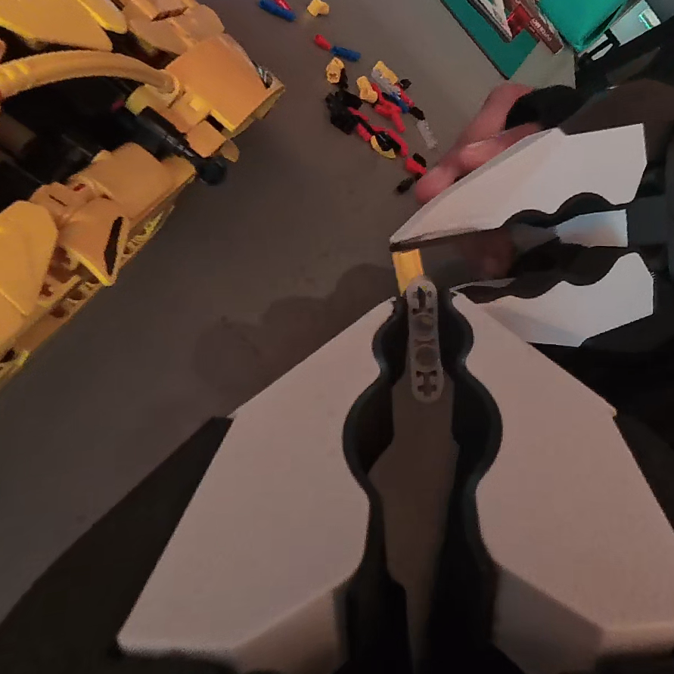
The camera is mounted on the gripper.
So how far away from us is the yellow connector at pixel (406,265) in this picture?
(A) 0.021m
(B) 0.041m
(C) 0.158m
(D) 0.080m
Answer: C
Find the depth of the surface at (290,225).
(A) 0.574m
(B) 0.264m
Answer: B
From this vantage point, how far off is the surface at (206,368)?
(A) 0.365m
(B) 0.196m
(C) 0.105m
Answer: B
